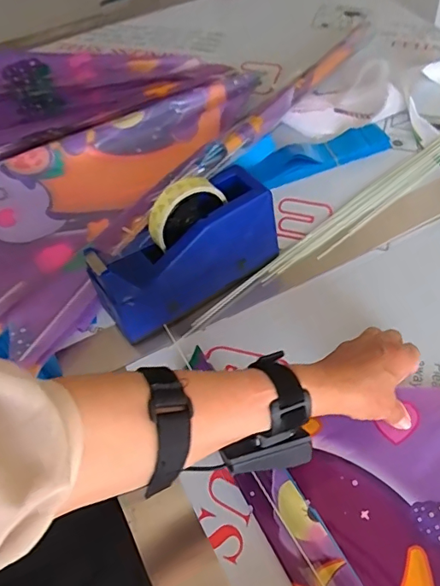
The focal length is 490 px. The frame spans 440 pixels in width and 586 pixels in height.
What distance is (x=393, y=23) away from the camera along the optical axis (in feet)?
3.042

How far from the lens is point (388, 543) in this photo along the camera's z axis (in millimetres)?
370

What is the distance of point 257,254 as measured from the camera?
566 mm

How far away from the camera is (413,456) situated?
1.344ft

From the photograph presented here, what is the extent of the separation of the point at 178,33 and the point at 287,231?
0.511 meters

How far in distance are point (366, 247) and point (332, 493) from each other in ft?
1.002

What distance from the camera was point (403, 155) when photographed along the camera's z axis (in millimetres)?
683

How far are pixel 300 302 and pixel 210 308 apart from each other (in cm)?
10.2

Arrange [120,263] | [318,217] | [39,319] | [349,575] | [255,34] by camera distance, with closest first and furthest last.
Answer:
[349,575], [120,263], [39,319], [318,217], [255,34]

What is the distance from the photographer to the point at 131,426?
0.280 m

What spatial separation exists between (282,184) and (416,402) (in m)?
0.358

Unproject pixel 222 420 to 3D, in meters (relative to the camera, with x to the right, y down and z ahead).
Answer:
(0.002, 0.085, 0.314)

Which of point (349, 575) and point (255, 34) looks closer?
point (349, 575)

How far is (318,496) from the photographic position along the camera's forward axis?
0.405 meters

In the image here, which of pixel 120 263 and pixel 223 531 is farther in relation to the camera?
pixel 120 263

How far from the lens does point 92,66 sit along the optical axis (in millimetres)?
880

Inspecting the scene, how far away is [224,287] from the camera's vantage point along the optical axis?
0.561 meters

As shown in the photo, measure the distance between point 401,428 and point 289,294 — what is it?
0.200 m

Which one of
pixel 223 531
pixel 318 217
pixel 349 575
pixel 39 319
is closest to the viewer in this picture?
pixel 349 575

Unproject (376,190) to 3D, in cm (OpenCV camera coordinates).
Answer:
(20.9, -13.3, 64.7)

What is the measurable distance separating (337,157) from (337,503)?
18.61 inches

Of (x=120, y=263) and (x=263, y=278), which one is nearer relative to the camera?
(x=120, y=263)

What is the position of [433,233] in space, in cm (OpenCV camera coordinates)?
(26.5, -7.2, 58.8)
